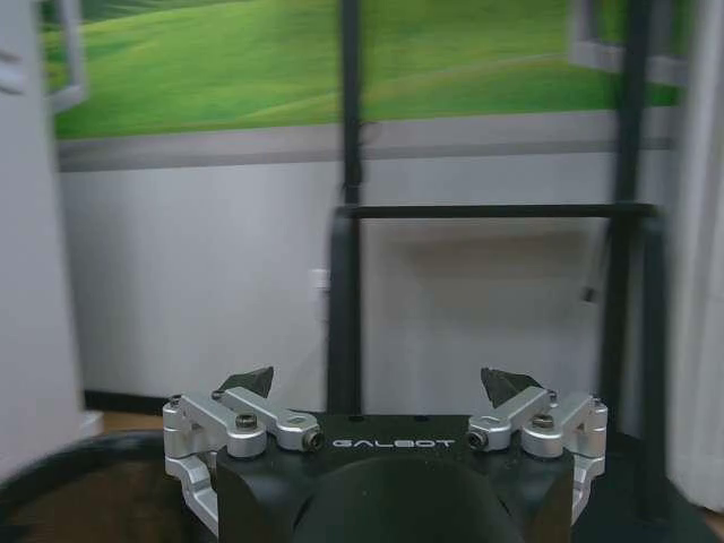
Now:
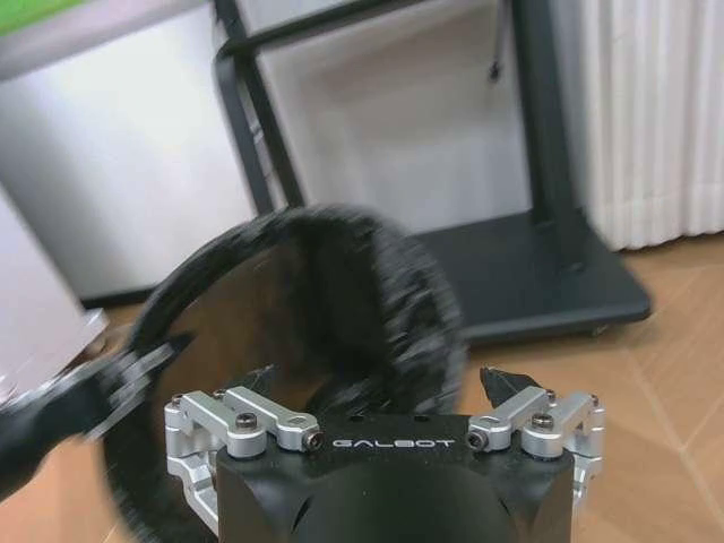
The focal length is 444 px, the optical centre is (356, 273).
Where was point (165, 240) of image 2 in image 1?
[194, 356]
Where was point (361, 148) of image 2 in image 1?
[428, 323]
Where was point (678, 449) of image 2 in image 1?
out of view
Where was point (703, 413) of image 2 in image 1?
out of view
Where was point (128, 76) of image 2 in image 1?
[225, 198]
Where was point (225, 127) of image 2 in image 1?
[300, 267]
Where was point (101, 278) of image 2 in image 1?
[106, 375]
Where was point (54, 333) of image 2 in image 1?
[44, 433]
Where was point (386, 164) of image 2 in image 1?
[449, 345]
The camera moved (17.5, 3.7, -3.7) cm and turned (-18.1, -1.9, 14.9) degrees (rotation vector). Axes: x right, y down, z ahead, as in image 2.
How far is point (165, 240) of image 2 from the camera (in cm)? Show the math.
Same point in image 1: (194, 356)
Lens distortion: small
With the camera's turn undone = (194, 356) rotated by (18.1, 1.9, -14.9) degrees = (222, 252)
Shift in x = 222 − 165 = 57 px
Pixels from centre = 222 − 356 = -134 px
Depth = (focal length × move right − pixels from centre × move ahead) / shift = (444 × 17.5 − (-134) × (-3.7)) / 57 = (7770 − 495.8) / 57 = 7274.2 / 57 = 127.6 cm
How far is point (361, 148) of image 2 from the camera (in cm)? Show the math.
Same point in image 1: (428, 323)
Lens distortion: small
With the camera's turn undone = (428, 323) rotated by (18.1, 1.9, -14.9) degrees = (437, 160)
Shift in x = 437 − 361 = 76 px
Pixels from centre = 437 − 356 = 81 px
Depth = (focal length × move right − pixels from centre × move ahead) / shift = (444 × 17.5 − 81 × (-3.7)) / 76 = (7770 − (-299.7)) / 76 = 8069.7 / 76 = 106.2 cm
